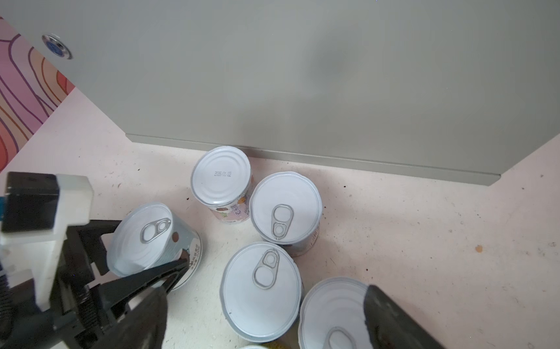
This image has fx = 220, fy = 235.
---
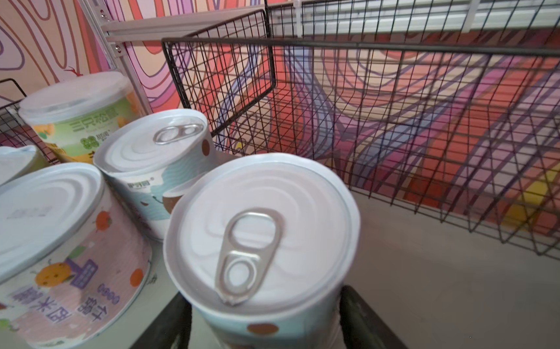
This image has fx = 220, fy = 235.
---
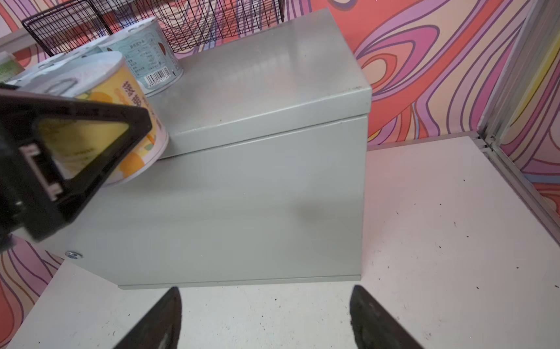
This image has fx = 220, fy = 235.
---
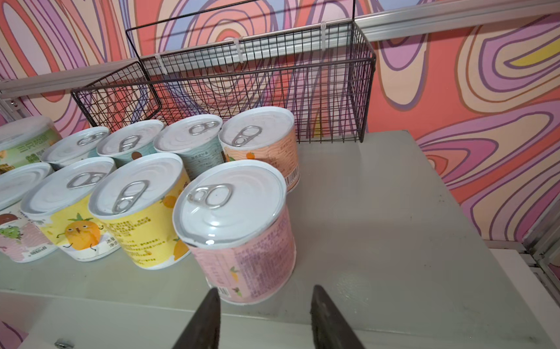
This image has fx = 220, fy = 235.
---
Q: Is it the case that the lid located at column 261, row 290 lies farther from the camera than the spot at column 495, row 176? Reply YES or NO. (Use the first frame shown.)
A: NO
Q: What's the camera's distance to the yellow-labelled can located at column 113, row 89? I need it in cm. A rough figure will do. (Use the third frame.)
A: roughly 14 cm
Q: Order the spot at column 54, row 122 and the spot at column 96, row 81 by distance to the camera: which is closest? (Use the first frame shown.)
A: the spot at column 96, row 81
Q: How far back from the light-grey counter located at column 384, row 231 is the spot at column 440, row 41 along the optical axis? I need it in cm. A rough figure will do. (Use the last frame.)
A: roughly 18 cm
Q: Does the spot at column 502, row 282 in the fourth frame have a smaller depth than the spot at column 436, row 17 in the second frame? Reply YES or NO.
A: YES
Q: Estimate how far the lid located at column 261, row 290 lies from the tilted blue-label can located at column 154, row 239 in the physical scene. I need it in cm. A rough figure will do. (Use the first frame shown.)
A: roughly 12 cm
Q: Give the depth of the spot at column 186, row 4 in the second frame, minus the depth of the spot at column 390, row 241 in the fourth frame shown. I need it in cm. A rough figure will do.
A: 18 cm
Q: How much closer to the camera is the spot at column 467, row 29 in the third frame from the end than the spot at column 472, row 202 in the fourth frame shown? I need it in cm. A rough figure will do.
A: 33 cm
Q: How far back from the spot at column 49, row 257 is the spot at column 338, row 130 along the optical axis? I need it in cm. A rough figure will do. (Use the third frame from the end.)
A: roughly 27 cm
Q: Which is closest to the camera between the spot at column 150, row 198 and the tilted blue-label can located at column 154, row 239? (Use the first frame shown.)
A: the tilted blue-label can located at column 154, row 239
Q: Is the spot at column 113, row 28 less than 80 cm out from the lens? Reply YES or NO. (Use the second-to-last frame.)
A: YES
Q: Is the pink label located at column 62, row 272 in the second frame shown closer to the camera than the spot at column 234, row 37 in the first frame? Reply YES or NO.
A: YES
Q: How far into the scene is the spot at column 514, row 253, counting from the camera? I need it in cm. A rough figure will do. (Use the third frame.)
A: roughly 39 cm
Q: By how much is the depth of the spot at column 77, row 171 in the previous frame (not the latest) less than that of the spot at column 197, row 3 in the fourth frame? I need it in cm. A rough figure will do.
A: 23 cm
